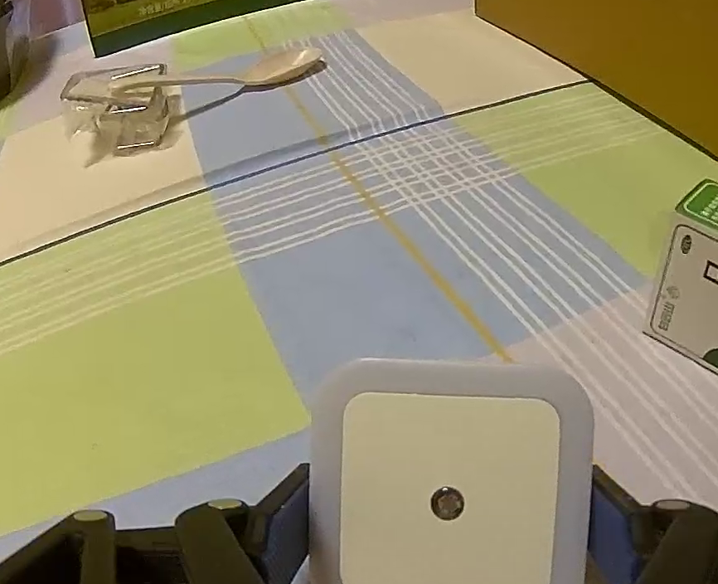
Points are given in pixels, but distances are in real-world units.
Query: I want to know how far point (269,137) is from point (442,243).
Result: 14.4 centimeters
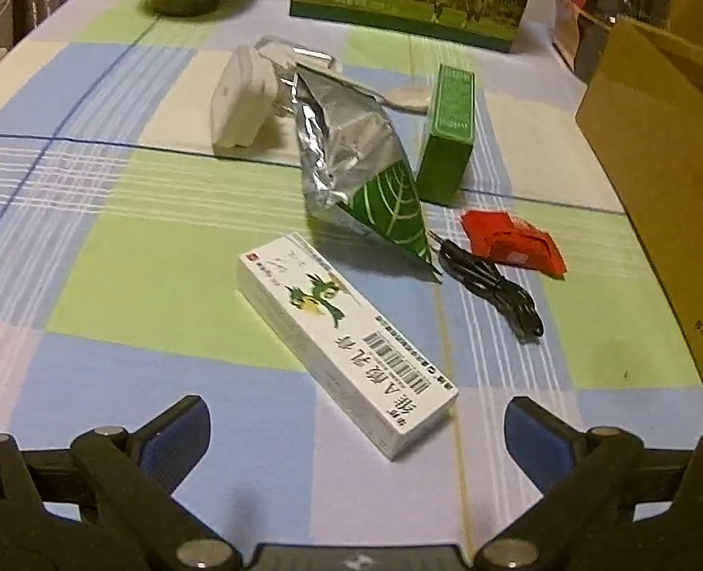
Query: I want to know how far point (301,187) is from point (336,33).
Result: 28.0 centimeters
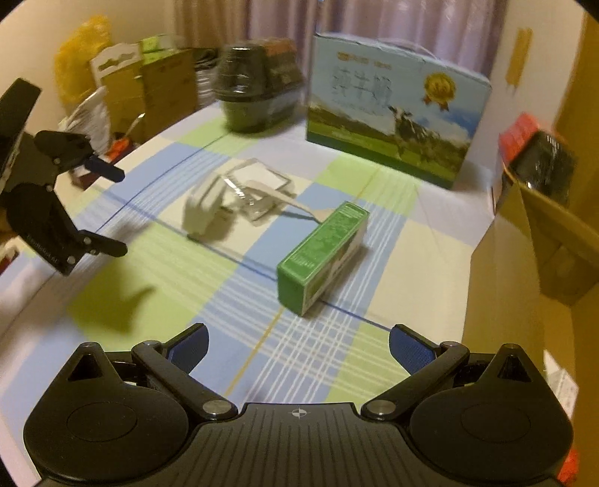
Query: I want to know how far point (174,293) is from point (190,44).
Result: 185.9 centimeters
